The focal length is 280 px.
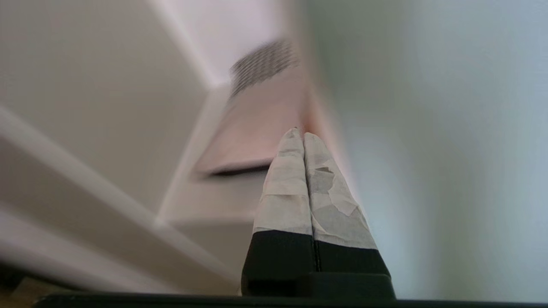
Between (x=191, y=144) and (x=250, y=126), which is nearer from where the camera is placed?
(x=250, y=126)

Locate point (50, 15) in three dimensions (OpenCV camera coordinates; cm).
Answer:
(-36.3, -22.6, 43.7)

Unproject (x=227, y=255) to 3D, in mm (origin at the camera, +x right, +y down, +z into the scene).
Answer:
(-136, 279, 766)

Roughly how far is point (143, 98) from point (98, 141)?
140mm

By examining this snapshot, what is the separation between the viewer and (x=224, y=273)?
2.492ft

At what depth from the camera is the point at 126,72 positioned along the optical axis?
0.549 m

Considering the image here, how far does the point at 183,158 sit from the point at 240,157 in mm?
250

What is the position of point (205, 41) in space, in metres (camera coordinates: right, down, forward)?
(-0.185, -0.302, 0.722)

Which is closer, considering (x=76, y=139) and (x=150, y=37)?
(x=76, y=139)

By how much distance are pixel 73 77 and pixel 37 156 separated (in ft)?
0.467

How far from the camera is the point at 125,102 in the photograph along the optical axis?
539 millimetres

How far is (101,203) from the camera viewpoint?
1.629 feet

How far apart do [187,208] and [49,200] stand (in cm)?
24.2

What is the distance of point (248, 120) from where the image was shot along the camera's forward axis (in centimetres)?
50.1

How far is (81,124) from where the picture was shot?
464 mm

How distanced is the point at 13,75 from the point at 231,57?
46.3 centimetres

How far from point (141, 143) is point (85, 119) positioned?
0.115m

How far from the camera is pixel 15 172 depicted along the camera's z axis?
40.1cm

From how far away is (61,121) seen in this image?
440 millimetres

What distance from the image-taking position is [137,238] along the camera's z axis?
56.0 cm

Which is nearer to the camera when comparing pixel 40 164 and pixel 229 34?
pixel 40 164
